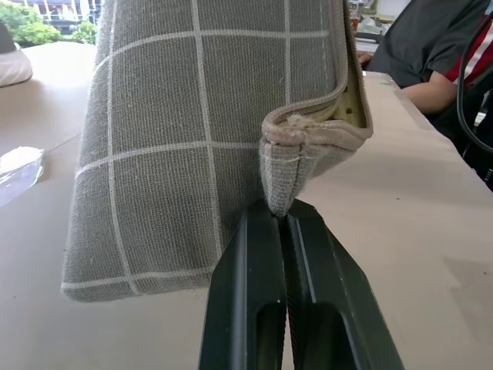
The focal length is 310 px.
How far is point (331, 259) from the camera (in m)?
0.065
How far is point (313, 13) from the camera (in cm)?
10.1
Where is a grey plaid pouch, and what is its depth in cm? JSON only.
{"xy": [192, 73], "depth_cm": 9.4}
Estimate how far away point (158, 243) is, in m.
0.092
